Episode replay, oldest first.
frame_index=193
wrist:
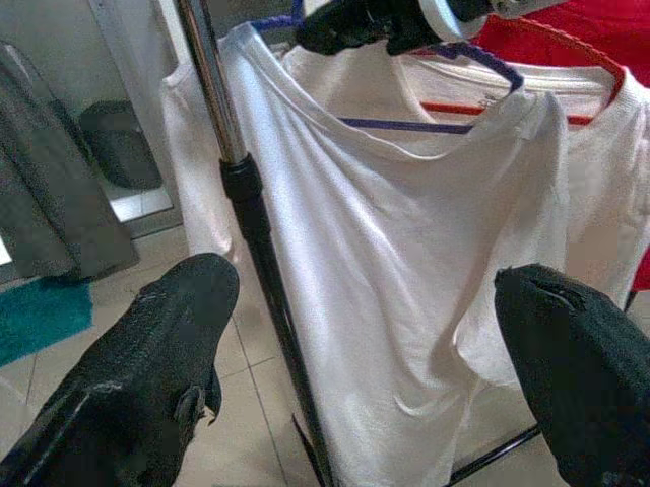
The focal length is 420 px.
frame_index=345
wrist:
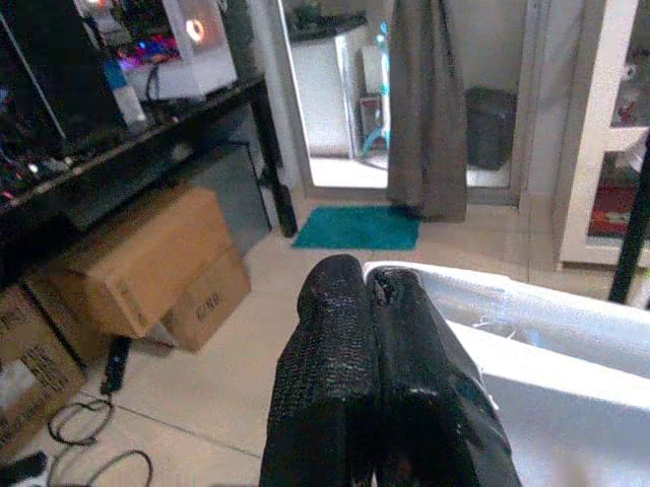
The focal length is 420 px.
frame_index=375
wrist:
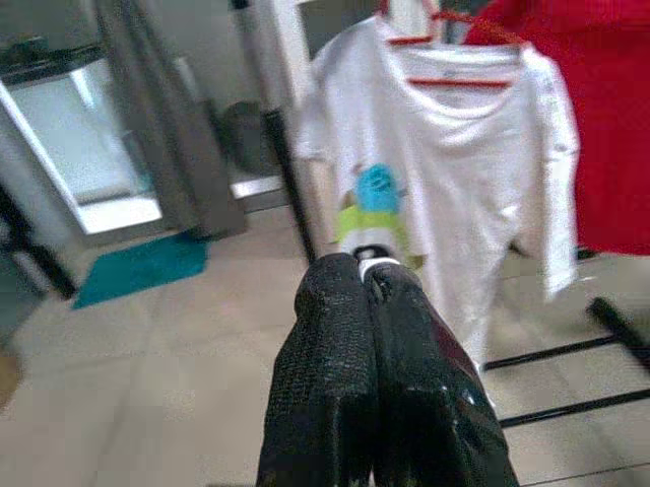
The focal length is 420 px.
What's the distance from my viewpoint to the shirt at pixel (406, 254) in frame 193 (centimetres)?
43.9

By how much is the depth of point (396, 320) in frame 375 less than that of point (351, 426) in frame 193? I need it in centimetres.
50.9

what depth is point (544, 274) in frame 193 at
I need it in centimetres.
8.9

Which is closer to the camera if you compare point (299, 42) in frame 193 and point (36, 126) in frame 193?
point (299, 42) in frame 193

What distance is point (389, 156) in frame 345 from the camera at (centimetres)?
153.8

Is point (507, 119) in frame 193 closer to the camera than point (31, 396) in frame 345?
Yes

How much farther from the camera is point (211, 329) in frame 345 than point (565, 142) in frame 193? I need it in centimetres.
99.3

